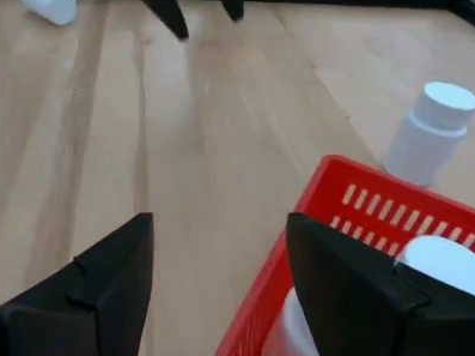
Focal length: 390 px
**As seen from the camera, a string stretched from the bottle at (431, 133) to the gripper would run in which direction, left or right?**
left

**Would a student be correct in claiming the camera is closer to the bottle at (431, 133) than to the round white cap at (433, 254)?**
no

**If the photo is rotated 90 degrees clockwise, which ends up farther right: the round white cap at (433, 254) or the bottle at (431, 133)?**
the bottle

